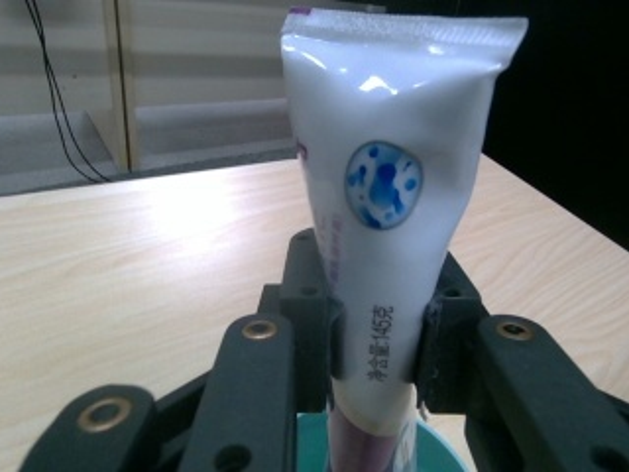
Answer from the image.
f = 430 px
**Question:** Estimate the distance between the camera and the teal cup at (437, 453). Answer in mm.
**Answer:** It's roughly 169 mm from the lens.

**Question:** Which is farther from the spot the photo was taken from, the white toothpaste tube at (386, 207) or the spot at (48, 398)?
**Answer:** My answer is the spot at (48, 398).

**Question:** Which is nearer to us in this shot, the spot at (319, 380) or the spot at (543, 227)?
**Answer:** Should be the spot at (319, 380).

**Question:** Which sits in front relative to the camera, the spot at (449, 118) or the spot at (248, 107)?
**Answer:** The nearer one is the spot at (449, 118).

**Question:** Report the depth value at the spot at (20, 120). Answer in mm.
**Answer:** I'd estimate 1258 mm.

